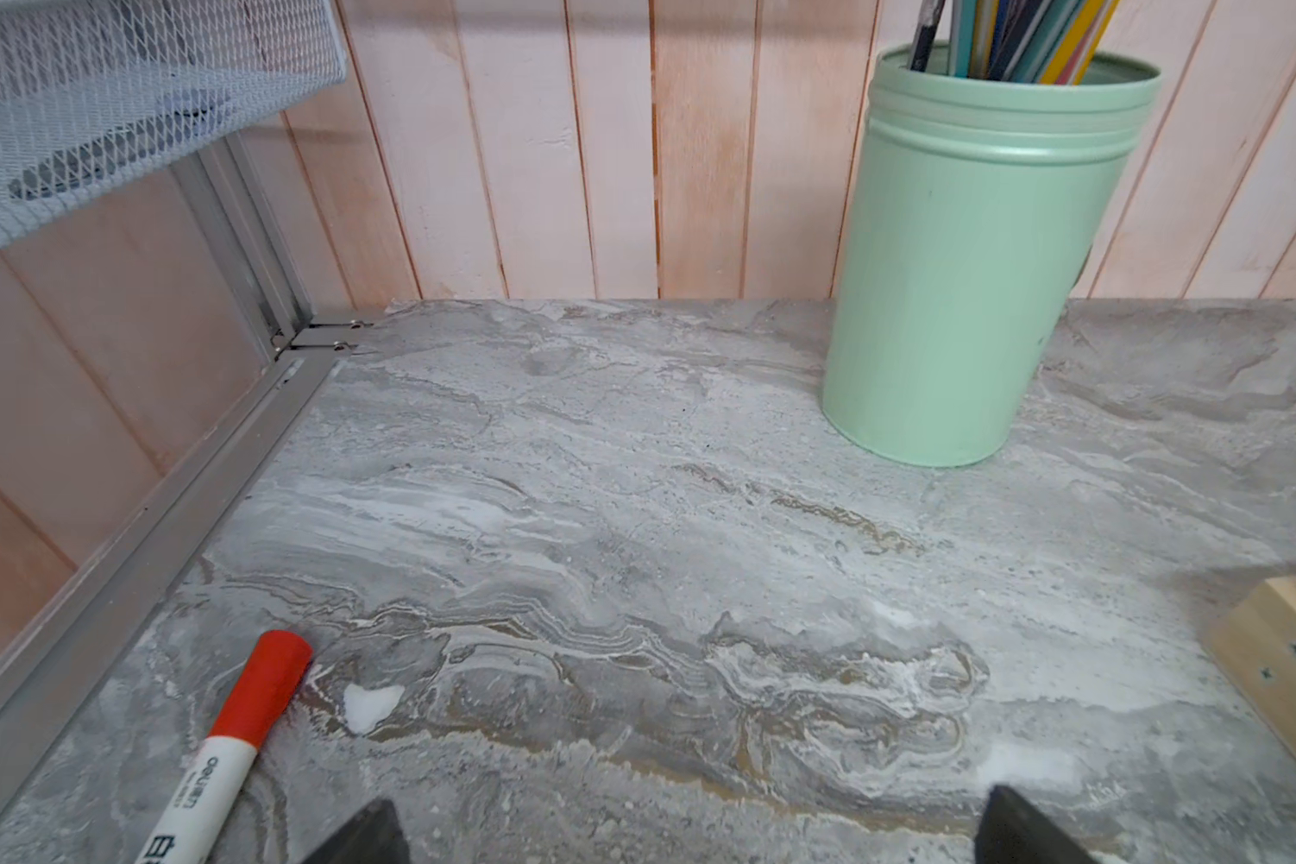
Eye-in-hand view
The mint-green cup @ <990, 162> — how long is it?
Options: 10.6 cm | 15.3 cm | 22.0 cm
15.3 cm
